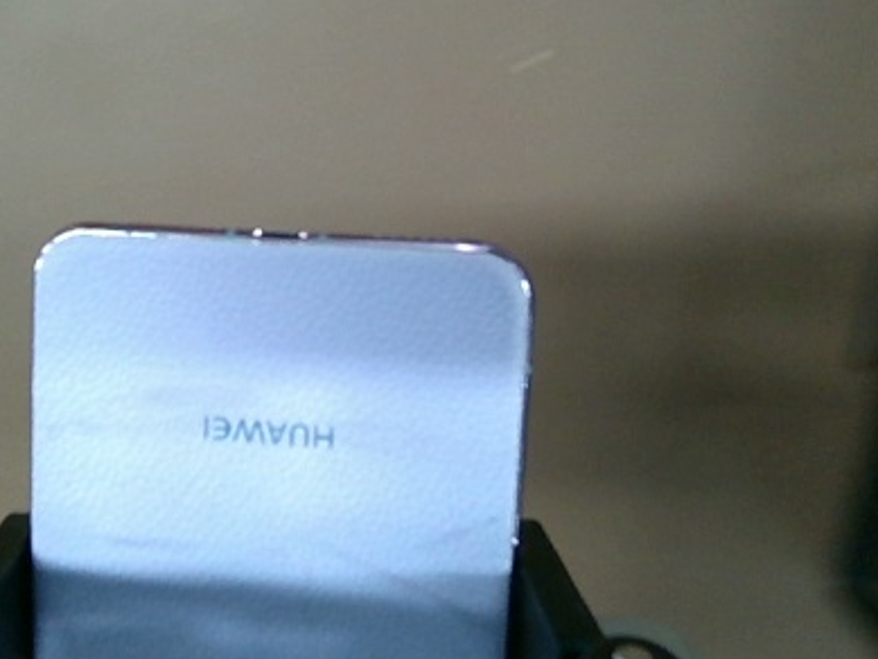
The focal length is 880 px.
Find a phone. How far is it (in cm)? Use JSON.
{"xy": [281, 418], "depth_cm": 13.1}
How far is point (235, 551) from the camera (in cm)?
13.2
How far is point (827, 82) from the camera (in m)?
0.340
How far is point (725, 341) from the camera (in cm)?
35.9
